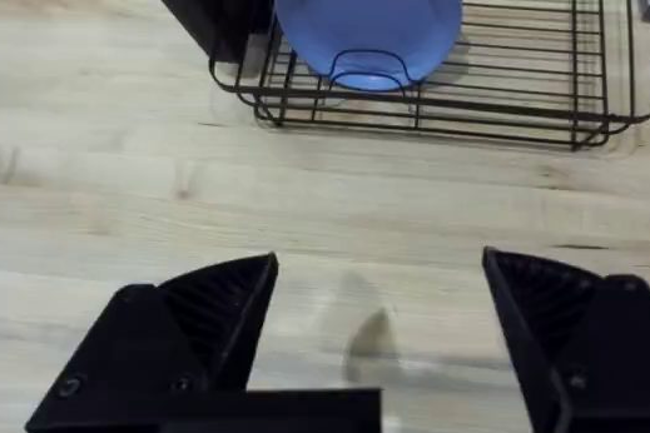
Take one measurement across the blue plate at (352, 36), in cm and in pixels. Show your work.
True size ≈ 16.4 cm
Edges: (292, 45), (452, 45)
Apparent size = 452 - 292 = 160 px
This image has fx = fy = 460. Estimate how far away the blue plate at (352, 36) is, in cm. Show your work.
Distance from the camera = focal length · true size / apparent size = 460 · 16.4 / 160 = 47.1 cm
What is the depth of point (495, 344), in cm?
43.1
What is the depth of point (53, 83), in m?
0.539
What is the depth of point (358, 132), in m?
0.501
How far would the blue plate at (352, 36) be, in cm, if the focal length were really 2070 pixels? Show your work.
Distance from the camera = focal length · true size / apparent size = 2070 · 16.4 / 160 = 212.2 cm
